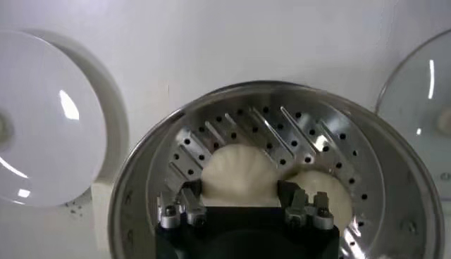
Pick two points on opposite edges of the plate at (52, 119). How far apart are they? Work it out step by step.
Real size ≈ 29.8 cm
Opposite edges: (53, 46), (53, 205)
Size in the image = 205 - 46 = 159 px
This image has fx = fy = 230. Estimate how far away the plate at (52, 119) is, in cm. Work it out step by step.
Depth = focal length * real size / size in the image = 230 * 29.8 / 159 = 43.1 cm
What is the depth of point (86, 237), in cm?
49.0
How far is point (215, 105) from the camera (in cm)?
25.7
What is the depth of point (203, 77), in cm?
39.3
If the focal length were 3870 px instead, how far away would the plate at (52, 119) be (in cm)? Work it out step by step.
Depth = focal length * real size / size in the image = 3870 * 29.8 / 159 = 725.3 cm
